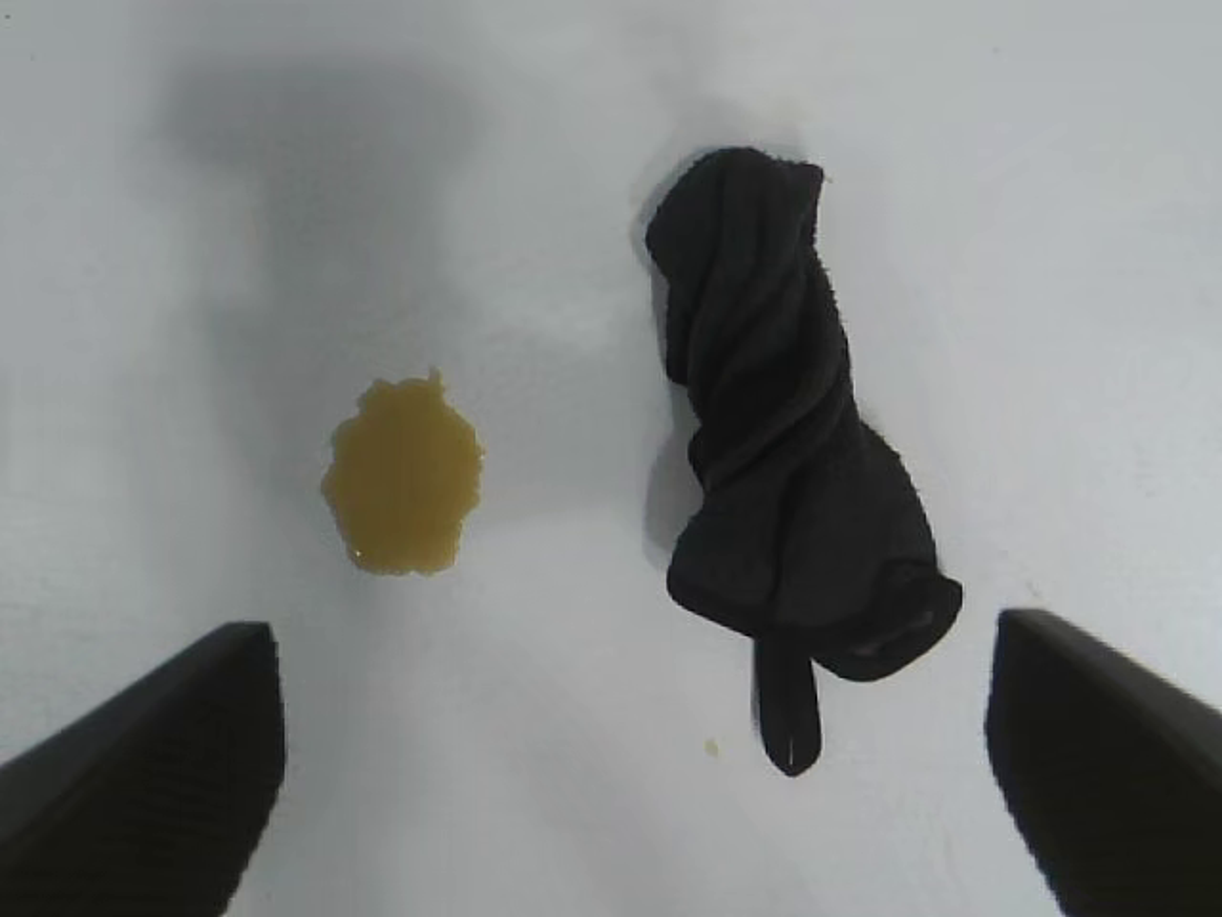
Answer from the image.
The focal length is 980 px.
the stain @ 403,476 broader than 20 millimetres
Yes.
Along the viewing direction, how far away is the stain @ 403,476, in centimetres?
29.0
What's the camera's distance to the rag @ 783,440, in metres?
0.236
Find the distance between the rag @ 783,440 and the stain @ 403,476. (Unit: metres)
0.117
